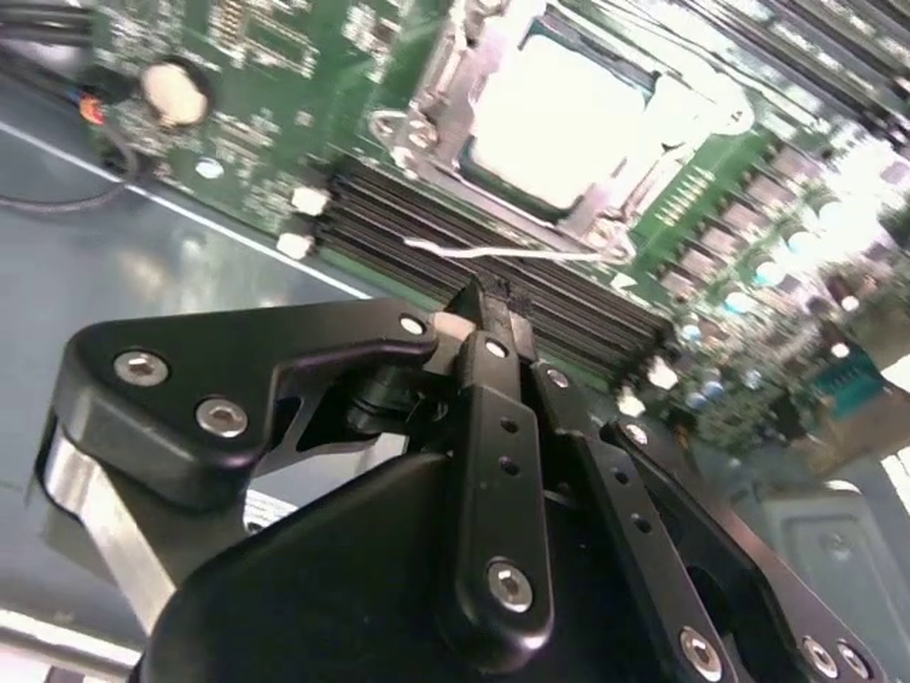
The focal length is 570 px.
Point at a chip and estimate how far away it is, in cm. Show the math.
Location: (562, 115)
Edges: (486, 86), (617, 162)
Size in pixels = sqrt((617 - 486)^2 + (162 - 86)^2) = 151 px
True size ≈ 4.7 cm
Depth = focal length * true size / size in pixels = 570 * 4.7 / 151 = 17.7 cm
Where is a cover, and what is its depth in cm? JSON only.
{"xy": [444, 73], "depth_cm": 16.8}
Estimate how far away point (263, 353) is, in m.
0.083
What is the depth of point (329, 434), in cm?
10.4
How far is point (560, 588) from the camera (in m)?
0.074
